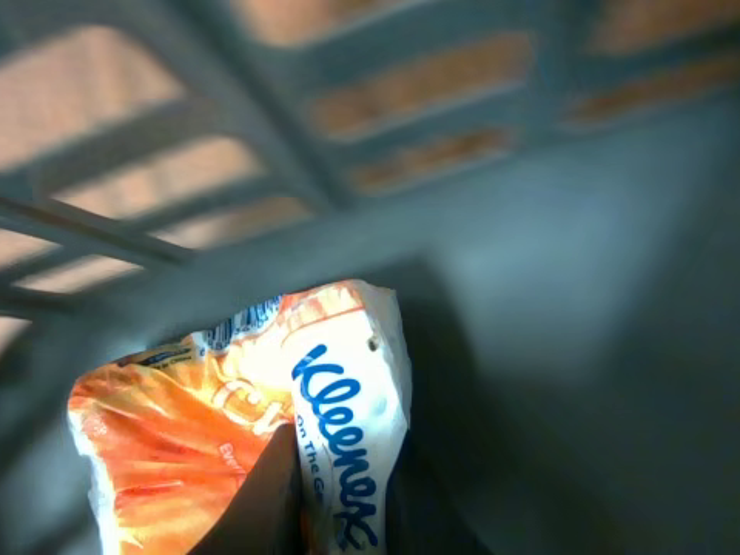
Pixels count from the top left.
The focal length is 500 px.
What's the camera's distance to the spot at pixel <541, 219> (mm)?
approx. 100 millimeters

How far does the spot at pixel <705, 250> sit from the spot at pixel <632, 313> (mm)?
approx. 17 millimeters

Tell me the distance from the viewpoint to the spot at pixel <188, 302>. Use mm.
approx. 104 millimeters

